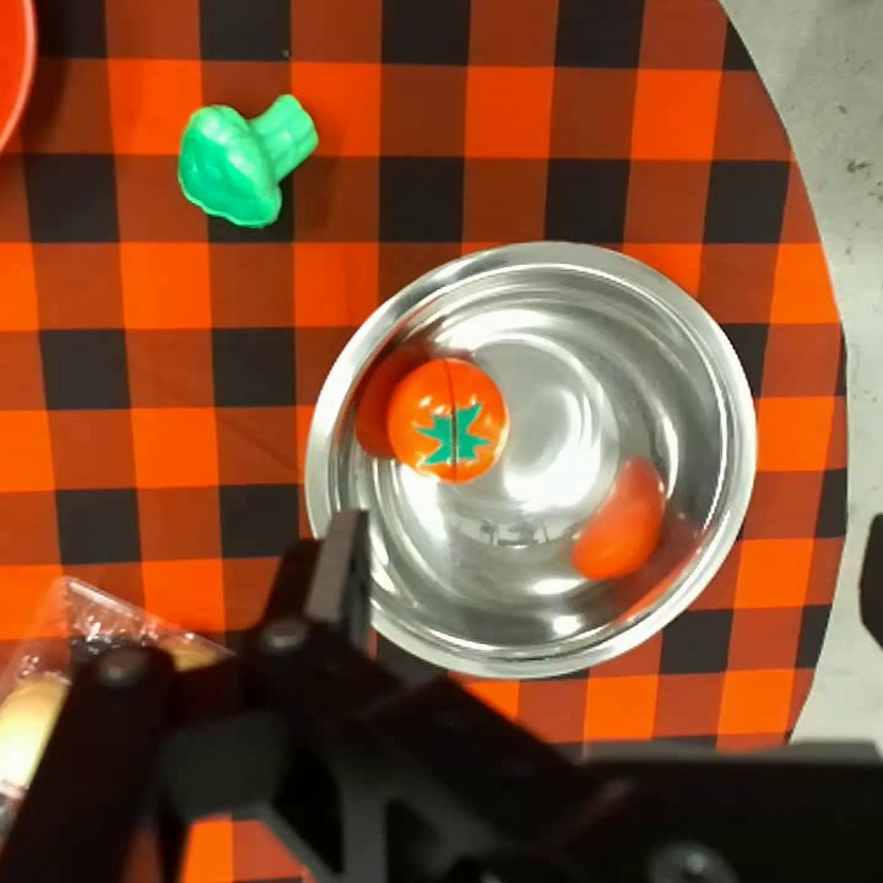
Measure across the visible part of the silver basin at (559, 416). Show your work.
Actual span ≈ 19.4 cm
Edge pixels: (417, 279), (651, 635)
Span in the image = √((651 − 417)² + (635 − 279)²) = 426 px
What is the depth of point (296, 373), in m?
0.45
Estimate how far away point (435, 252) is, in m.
0.44
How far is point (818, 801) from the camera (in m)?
0.09
